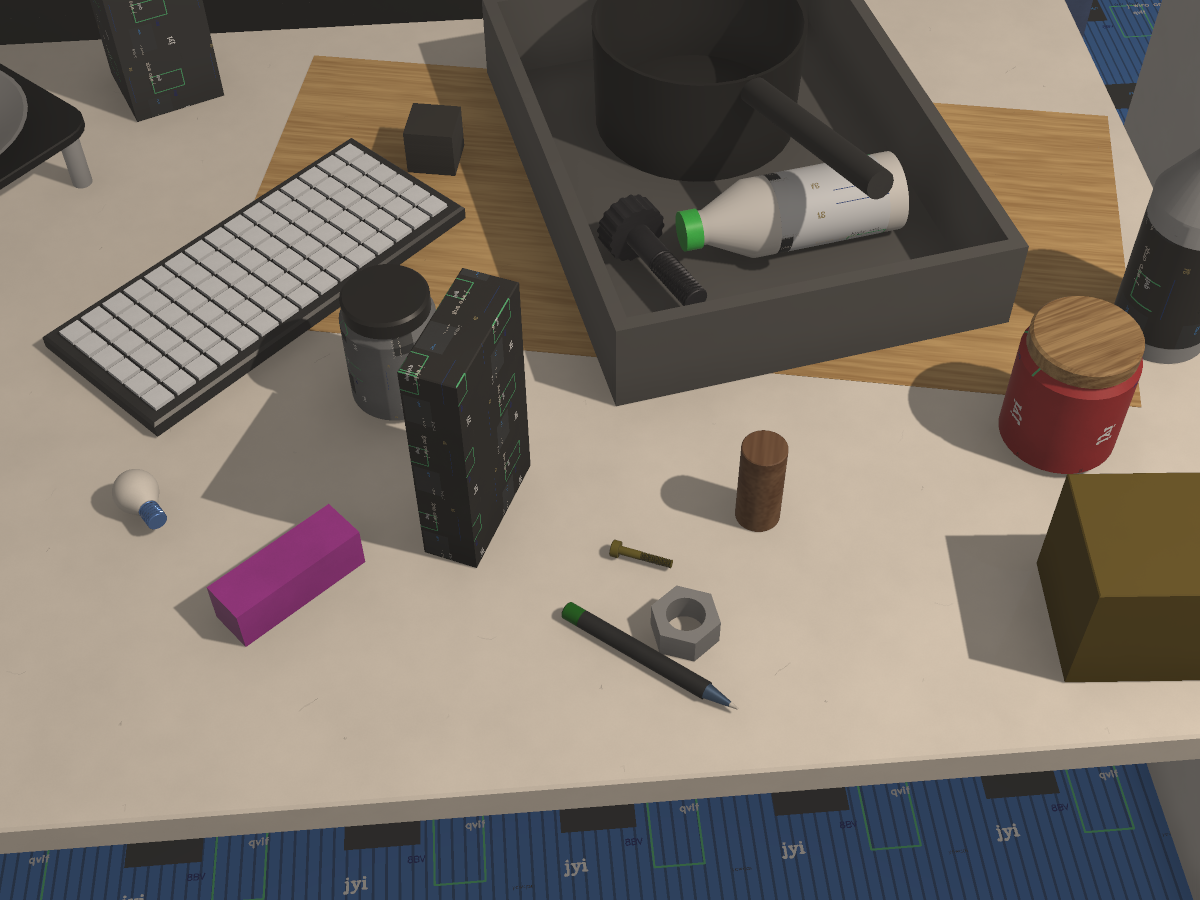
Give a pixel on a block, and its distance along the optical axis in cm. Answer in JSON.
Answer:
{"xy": [286, 574], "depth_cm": 98.2}

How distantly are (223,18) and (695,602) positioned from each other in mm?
951

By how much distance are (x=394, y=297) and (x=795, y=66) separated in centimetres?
39.1

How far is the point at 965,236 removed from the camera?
118.0cm

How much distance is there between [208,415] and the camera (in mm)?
1111

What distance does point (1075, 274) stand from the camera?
1196mm

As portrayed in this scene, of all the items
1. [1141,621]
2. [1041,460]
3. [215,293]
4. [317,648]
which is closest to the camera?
[1141,621]

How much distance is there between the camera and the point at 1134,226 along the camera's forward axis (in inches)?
48.46

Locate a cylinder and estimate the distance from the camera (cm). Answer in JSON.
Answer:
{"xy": [761, 480], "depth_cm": 100.0}

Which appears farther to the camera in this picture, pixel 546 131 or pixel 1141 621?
pixel 546 131

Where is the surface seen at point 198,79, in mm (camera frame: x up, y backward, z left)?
(309, -1320, 334)

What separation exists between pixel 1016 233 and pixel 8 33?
1.067m

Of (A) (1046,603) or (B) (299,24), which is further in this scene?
(B) (299,24)

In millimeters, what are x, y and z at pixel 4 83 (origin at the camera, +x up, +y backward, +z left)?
(282, -1221, 459)

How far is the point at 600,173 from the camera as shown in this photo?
1.271 m

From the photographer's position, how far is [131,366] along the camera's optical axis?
3.667 ft

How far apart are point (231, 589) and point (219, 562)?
58 millimetres

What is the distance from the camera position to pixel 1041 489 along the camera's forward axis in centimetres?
106.3

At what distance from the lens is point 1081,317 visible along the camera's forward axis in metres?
1.026
